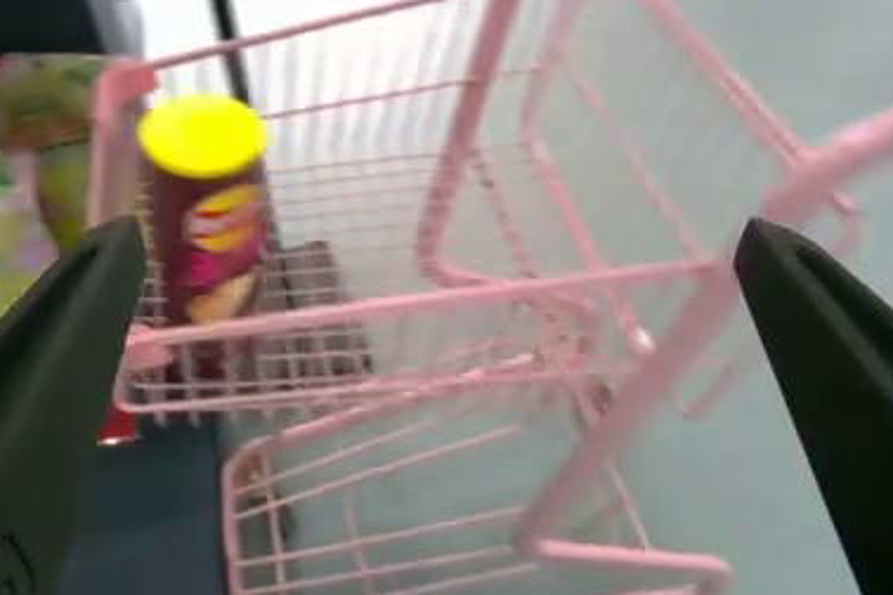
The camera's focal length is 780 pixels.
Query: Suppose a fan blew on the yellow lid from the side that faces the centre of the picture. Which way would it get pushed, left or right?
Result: left
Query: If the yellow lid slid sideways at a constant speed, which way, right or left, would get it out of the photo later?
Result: right
